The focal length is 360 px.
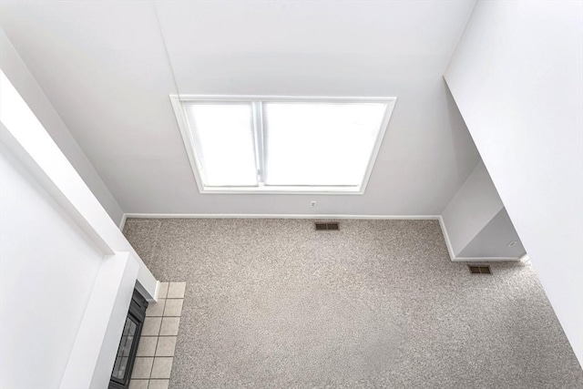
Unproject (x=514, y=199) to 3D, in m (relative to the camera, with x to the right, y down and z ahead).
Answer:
(1.02, 0.02, 1.63)

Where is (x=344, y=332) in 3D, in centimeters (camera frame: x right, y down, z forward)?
(42, 108, 279)

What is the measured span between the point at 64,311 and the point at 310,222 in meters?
2.14

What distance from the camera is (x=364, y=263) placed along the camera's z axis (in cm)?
317

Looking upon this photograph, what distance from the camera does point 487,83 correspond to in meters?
1.81

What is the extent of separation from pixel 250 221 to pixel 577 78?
104 inches

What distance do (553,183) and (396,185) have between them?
1702 millimetres

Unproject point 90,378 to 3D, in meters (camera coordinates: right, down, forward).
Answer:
(-0.98, 0.89, 1.73)

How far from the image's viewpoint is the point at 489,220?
269 cm

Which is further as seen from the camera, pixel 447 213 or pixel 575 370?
pixel 447 213

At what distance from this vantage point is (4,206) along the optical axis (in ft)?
4.47

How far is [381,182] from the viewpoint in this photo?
3049 mm

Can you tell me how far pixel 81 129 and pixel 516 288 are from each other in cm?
370

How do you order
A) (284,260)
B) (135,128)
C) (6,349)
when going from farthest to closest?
(284,260), (135,128), (6,349)

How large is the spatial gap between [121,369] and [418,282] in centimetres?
238

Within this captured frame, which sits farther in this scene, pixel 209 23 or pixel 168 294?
pixel 168 294

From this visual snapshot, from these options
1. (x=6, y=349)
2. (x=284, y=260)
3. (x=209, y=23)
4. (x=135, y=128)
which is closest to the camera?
(x=6, y=349)

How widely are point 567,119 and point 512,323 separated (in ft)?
7.13

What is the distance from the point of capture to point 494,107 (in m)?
1.75

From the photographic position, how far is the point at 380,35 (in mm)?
2004

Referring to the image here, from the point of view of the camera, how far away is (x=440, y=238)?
335 cm

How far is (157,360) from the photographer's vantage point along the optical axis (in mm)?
2629
